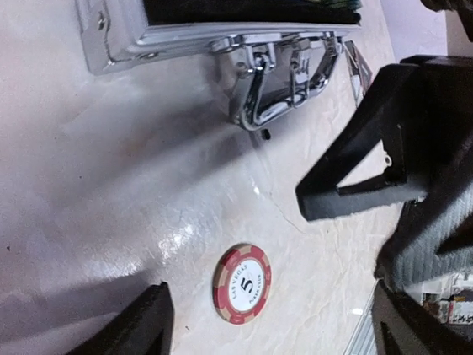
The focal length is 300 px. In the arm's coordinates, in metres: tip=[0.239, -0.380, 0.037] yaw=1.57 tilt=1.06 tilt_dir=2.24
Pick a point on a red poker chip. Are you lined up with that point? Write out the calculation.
Red poker chip: pixel (242, 279)
Spot straight below the gripper: (203, 282)
Offset right in the picture ≈ 0.024 m
Offset up in the picture ≈ -0.004 m
Picture right, in the arm's axes = (cos(yaw), sin(yaw)) = (cos(1.57), sin(1.57)) = (0.001, 1.000)
Picture up, in the arm's axes = (-sin(yaw), cos(yaw)) = (-1.000, 0.001)
Move = offset right * picture right + offset up * picture up = 0.024 * (0.001, 1.000) + (-0.004) * (-1.000, 0.001) = (0.004, 0.024) m
Goal = tip + move = (0.239, -0.380) + (0.004, 0.024) = (0.243, -0.356) m
Length of the move = sqrt(0.004^2 + 0.024^2) = 0.024 m
Lined up (within 0.02 m)? 0.024 >= 0.02, so no
